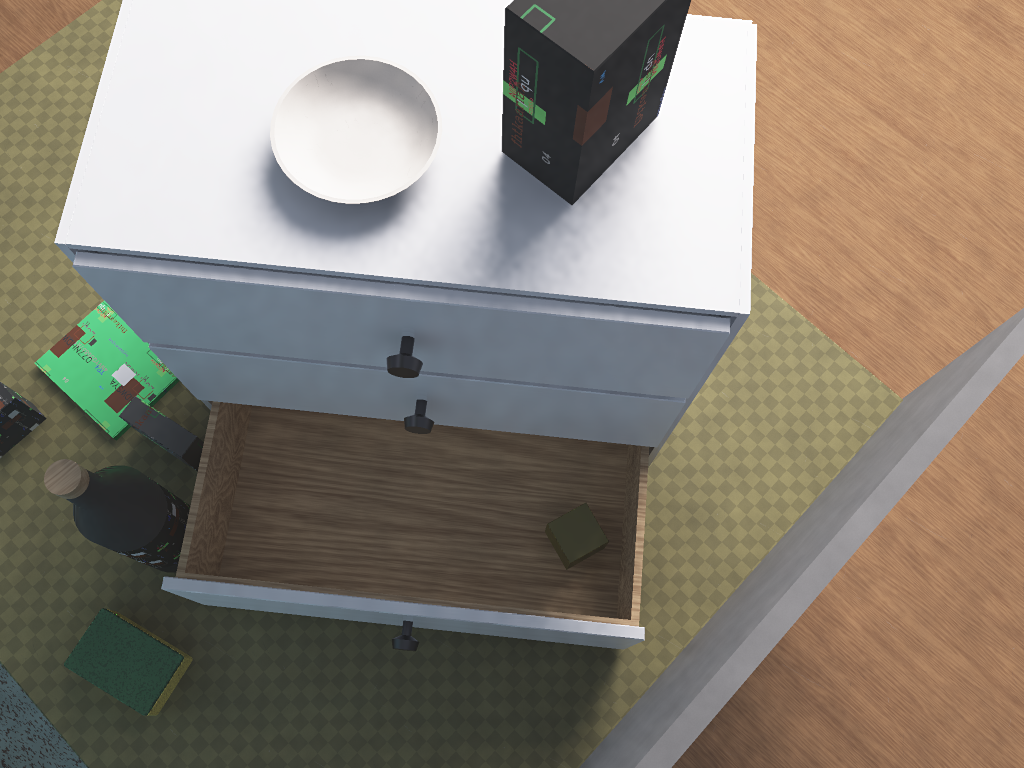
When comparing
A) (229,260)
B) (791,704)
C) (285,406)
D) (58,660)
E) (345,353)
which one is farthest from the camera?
(791,704)

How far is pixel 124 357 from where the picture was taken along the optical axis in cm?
113.1

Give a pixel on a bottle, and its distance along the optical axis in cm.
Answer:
[123,511], 86.8 cm

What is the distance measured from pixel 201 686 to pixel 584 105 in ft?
2.512

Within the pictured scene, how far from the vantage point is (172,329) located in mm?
768

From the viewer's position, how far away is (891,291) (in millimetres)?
1907

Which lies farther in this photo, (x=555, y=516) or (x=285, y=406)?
(x=555, y=516)

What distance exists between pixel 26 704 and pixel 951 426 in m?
1.459

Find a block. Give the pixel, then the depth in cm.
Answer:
(576,536), 102.9 cm

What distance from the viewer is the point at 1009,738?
164.4 cm

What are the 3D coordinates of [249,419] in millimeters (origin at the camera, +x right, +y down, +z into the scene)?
(-302, 41, 1110)

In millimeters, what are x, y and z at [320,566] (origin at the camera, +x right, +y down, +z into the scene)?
(-211, 201, 1060)

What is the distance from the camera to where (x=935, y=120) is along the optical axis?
203.7cm

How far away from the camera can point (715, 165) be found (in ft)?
2.273

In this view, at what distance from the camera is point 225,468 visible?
103.7 cm

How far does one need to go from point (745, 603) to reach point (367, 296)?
19.45 inches

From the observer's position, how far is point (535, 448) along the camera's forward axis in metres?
1.109

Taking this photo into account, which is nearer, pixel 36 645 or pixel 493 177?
pixel 493 177

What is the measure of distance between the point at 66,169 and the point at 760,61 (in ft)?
4.768
